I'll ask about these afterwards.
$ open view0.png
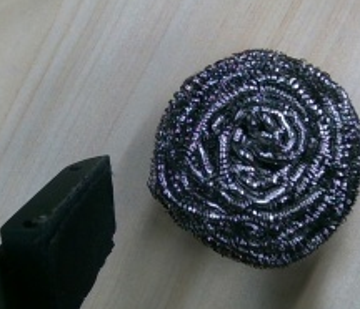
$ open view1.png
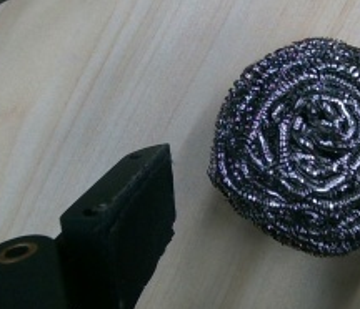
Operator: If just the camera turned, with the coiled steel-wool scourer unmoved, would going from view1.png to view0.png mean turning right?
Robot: yes
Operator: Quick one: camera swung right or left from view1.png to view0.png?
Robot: right
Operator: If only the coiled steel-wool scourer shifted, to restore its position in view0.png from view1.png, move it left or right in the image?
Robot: left
